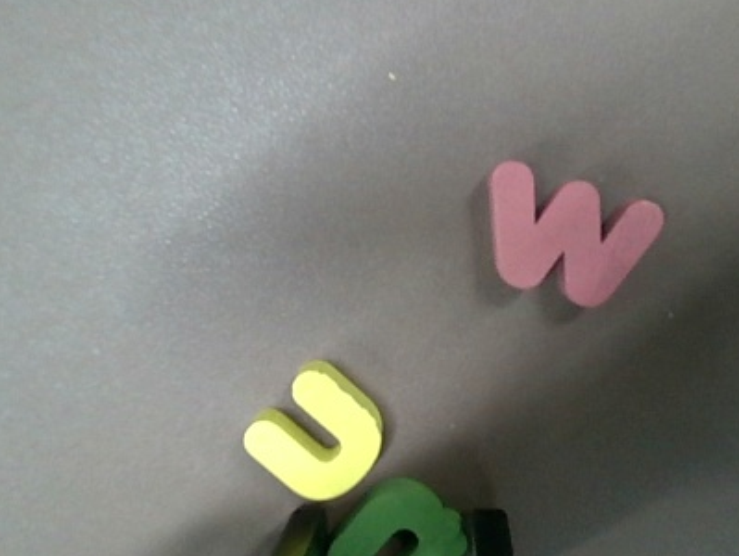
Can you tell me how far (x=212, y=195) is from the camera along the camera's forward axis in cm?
15.1

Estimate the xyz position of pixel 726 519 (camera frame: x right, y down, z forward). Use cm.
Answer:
(8.1, 5.5, 15.5)

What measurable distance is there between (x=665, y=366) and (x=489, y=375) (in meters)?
0.039

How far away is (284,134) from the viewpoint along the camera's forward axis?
148mm

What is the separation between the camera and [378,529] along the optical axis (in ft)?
0.507

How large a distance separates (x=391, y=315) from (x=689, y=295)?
6.5cm

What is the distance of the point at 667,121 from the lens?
144mm

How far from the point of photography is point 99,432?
0.158 meters

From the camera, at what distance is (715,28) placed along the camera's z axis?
5.56 inches

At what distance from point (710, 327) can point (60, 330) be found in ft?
0.454

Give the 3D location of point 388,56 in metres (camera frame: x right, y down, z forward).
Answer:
(0.004, -0.045, 0.145)

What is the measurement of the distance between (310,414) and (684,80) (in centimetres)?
10.4

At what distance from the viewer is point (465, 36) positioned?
0.144 metres

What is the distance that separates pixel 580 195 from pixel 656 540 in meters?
0.081

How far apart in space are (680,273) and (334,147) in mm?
78

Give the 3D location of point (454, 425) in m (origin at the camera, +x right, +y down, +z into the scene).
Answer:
(0.019, 0.032, 0.155)

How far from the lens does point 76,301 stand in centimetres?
15.5

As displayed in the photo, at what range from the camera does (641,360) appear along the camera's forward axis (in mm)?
152
